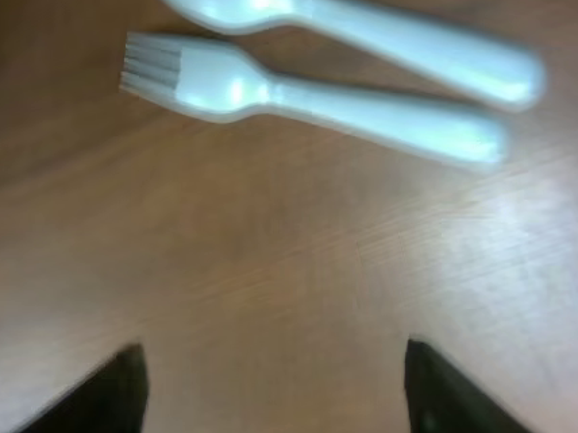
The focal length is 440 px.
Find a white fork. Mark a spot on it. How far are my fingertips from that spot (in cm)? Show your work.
Where the fingertips would meet: pixel (263, 365), depth ≈ 9.5 cm
White fork: pixel (192, 73), depth ≈ 17.1 cm
Ahead = object depth − fingertip depth = 17.1 − 9.5 = 7.6 cm
Right of the fingertips ≈ -2.8 cm
Down from the fingertips ≈ -8.6 cm
Straight-line distance = √(ahead² + right² + down²) = √(7.6² + (-2.8)² + (-8.6)²) = 11.8 cm
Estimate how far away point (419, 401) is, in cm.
8.2
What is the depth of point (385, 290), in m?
0.212
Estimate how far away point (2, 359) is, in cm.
21.8
